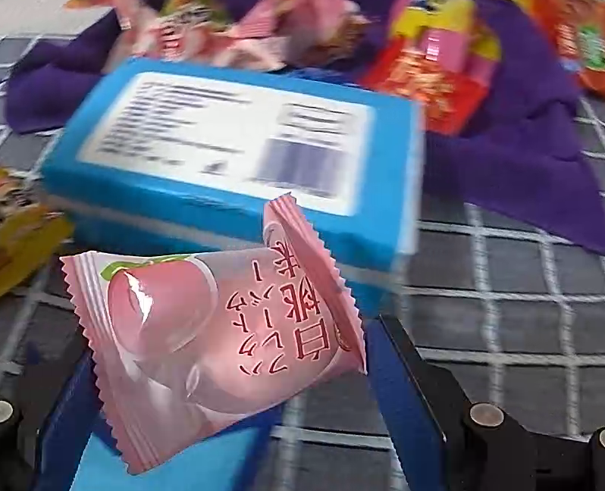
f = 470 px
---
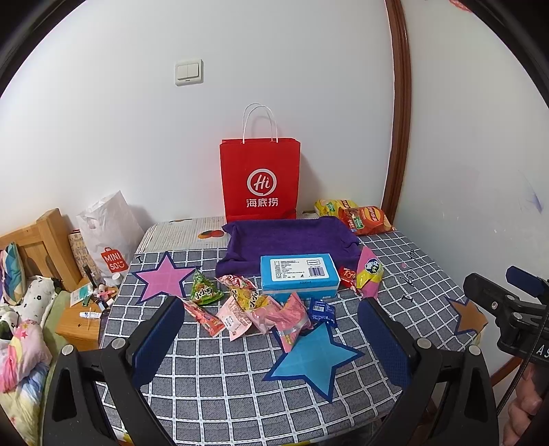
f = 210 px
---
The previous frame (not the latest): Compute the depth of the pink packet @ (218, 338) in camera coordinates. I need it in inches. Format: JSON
{"estimate_in": 4.1}
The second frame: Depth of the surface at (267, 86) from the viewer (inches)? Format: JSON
{"estimate_in": 21.6}
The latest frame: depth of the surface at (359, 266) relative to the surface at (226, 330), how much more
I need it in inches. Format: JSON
{"estimate_in": 2.9}
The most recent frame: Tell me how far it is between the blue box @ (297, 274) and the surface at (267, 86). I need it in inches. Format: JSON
{"estimate_in": 22.7}
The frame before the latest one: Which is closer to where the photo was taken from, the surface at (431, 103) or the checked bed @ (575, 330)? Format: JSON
{"estimate": "checked bed @ (575, 330)"}
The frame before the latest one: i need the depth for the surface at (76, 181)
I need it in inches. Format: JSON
{"estimate_in": 6.9}
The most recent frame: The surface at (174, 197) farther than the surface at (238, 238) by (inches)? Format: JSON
{"estimate_in": 3.6}
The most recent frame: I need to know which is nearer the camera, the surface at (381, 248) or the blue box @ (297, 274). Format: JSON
{"estimate": "blue box @ (297, 274)"}
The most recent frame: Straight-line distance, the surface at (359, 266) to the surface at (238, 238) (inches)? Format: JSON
{"estimate_in": 13.0}
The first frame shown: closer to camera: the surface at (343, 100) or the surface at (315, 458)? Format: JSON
{"estimate": "surface at (315, 458)"}
